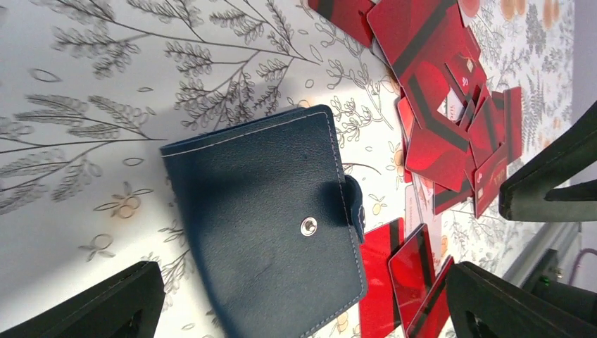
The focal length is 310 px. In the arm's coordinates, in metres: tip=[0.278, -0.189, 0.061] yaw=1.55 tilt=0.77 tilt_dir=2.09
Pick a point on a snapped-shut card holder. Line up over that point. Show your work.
Snapped-shut card holder: at (270, 200)
Spot straight below the gripper: (245, 247)
Offset right in the image ≈ 0.011 m
Offset up in the image ≈ 0.018 m
Image right, in the arm's axes = (cos(yaw), sin(yaw)) = (cos(1.55), sin(1.55)) = (0.021, 1.000)
Image up, in the arm's axes = (-sin(yaw), cos(yaw)) = (-1.000, 0.021)
Move = offset right * image right + offset up * image up = 0.011 * (0.021, 1.000) + 0.018 * (-1.000, 0.021) = (-0.018, 0.011) m
New position = tip + move = (0.278, -0.189) + (-0.018, 0.011) = (0.260, -0.178) m
Length of the move = sqrt((-0.018)^2 + 0.011^2) = 0.021 m
Lined up before moving (within 0.02 m)? 0.021 >= 0.02, so no
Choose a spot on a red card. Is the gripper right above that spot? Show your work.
Red card: at (355, 26)
Spot straight below the gripper: (245, 247)
Offset right in the image ≈ 0.085 m
Offset up in the image ≈ 0.112 m
Image right, in the arm's axes = (cos(yaw), sin(yaw)) = (cos(1.55), sin(1.55)) = (0.021, 1.000)
Image up, in the arm's axes = (-sin(yaw), cos(yaw)) = (-1.000, 0.021)
Move = offset right * image right + offset up * image up = 0.085 * (0.021, 1.000) + 0.112 * (-1.000, 0.021) = (-0.110, 0.087) m
New position = tip + move = (0.278, -0.189) + (-0.110, 0.087) = (0.168, -0.102) m
Length of the move = sqrt((-0.110)^2 + 0.087^2) = 0.140 m
Lined up (within 0.02 m)? 0.140 >= 0.02, so no
